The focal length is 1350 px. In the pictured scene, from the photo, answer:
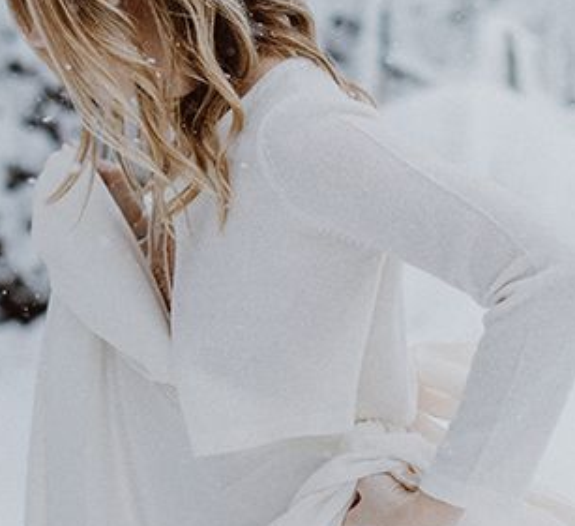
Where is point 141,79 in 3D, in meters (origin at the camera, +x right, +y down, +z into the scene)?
(-0.11, -0.13, 0.98)

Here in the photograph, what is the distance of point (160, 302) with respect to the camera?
3.62 feet

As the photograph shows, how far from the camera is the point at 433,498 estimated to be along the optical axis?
96cm

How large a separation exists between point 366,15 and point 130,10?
337 cm

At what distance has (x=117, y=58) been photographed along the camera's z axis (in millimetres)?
975

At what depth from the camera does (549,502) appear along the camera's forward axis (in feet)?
3.65

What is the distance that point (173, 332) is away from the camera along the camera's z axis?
1.04 metres

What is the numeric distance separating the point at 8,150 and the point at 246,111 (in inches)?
129

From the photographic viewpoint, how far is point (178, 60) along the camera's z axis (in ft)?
3.24

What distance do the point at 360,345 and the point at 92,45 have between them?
0.30 meters

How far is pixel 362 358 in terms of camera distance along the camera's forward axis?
1.07 meters

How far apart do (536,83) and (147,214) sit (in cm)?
307

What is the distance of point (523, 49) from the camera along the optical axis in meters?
3.98

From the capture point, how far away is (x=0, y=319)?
418cm

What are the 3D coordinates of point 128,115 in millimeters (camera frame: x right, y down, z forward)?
(-116, -108, 987)

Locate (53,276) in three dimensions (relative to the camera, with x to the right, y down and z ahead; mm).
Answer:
(-199, 11, 1151)
